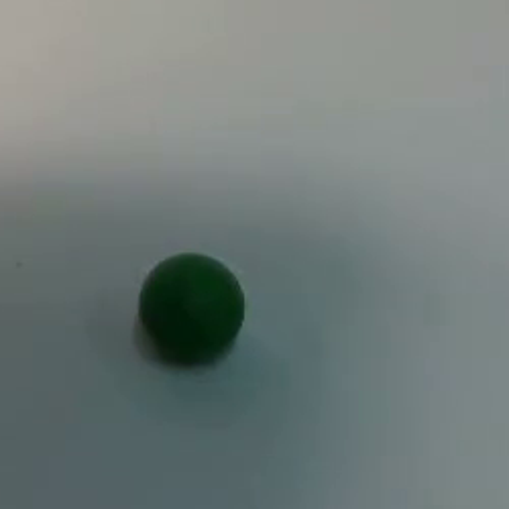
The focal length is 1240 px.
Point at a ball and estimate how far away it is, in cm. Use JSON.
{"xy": [190, 306], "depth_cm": 48.6}
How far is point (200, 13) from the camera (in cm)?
68.9
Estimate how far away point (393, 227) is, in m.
0.569
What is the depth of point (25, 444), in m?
0.486
